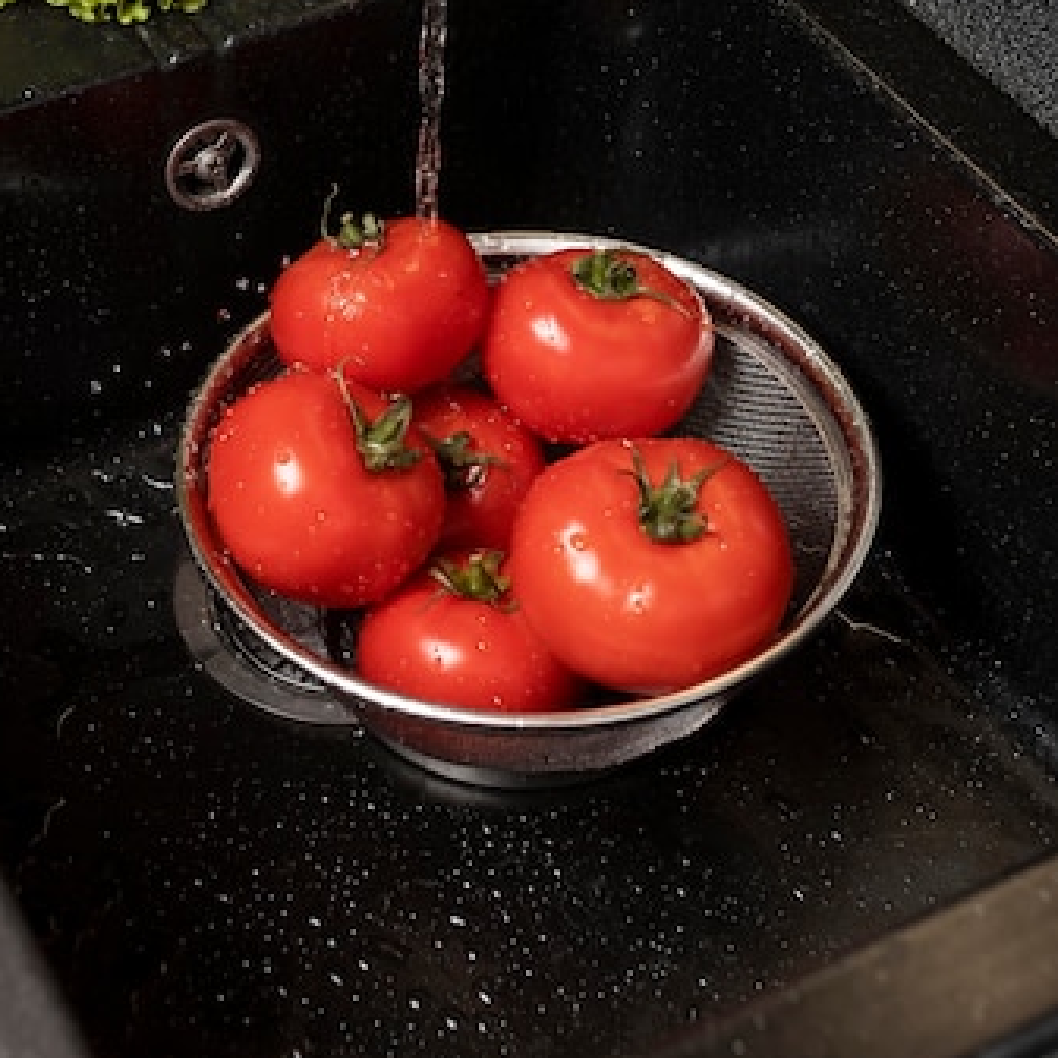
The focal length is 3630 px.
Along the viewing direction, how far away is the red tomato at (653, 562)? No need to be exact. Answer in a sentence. The depth is 98 centimeters.
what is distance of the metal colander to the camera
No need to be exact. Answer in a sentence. The camera is 101 centimeters from the metal colander.
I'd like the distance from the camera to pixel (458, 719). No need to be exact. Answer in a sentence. I'd say 99 centimeters.
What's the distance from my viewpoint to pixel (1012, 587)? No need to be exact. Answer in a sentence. The camera is 110 centimeters from pixel (1012, 587).
